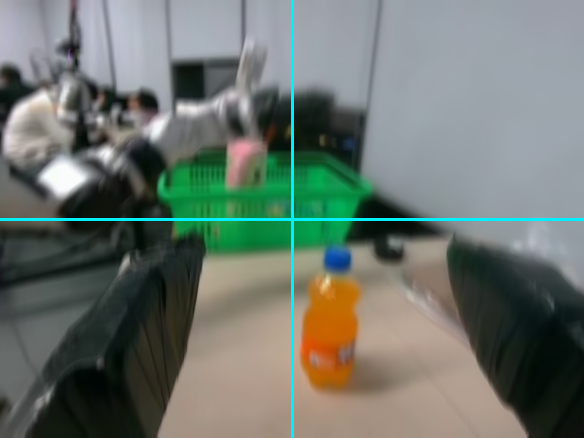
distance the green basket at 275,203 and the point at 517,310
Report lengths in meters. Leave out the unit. 0.635
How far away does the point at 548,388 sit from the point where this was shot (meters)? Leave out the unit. 0.063
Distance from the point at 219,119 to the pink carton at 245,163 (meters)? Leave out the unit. 0.138
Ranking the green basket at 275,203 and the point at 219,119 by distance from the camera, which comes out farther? green basket at 275,203
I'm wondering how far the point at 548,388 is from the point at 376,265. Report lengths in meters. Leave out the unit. 0.616
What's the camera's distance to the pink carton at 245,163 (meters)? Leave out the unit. 0.613
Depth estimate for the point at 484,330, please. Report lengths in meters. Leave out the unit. 0.081
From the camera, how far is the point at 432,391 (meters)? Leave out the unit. 0.386
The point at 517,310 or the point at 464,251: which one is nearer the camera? point at 517,310
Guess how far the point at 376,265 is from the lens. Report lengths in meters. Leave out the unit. 0.665
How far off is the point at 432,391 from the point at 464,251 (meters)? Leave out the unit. 0.361
